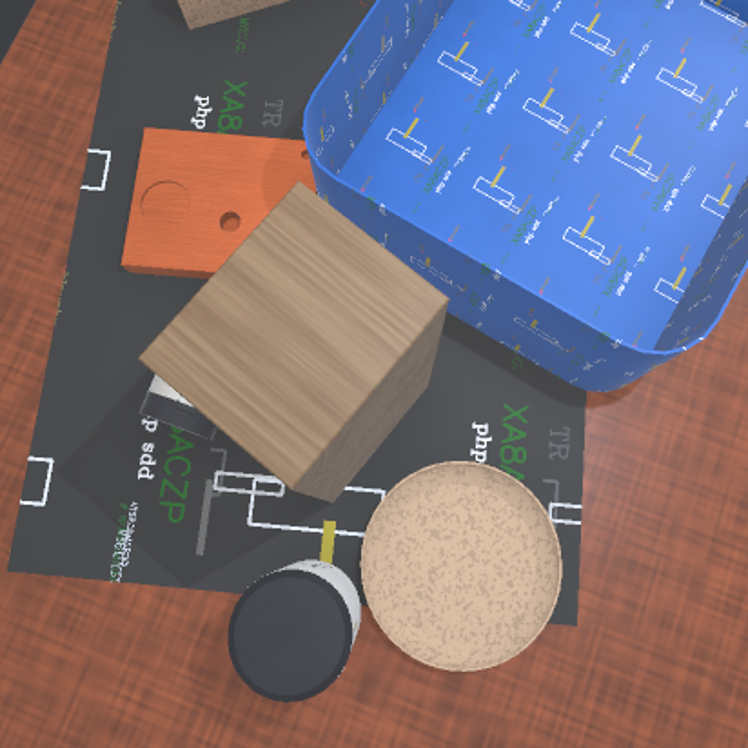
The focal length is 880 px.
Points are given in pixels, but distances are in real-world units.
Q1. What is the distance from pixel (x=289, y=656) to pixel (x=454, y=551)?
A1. Around 15.9 cm

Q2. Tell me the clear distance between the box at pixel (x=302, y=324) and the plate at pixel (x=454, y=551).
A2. Around 2.5 cm

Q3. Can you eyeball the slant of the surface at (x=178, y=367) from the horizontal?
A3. Around 0 degrees

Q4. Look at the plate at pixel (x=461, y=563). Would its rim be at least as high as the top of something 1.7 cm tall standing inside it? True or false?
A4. False

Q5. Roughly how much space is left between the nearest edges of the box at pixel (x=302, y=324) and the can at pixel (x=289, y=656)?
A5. Around 3.8 cm

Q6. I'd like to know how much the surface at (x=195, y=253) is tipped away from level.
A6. Around 0 degrees

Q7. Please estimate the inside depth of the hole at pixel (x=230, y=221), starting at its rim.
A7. Around 1.4 cm

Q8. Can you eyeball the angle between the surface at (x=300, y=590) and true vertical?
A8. Around 90 degrees

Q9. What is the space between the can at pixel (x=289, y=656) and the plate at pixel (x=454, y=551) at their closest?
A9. Around 0.5 cm

